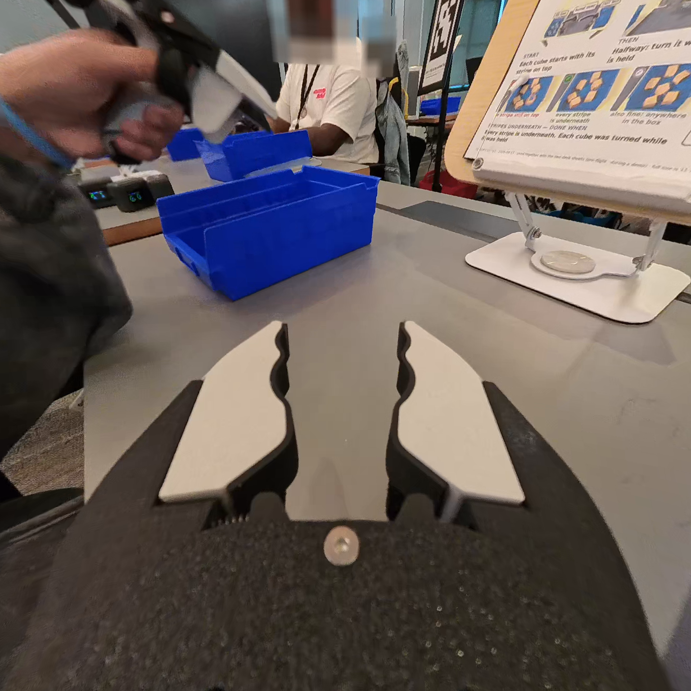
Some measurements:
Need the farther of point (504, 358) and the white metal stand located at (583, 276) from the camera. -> The white metal stand located at (583, 276).
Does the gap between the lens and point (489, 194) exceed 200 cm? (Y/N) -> Y.
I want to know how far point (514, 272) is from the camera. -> Around 39.5 cm.
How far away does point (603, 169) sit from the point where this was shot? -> Around 26.0 cm.
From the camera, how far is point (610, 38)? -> Around 26.0 cm.
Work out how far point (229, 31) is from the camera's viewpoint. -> Around 290.7 cm.
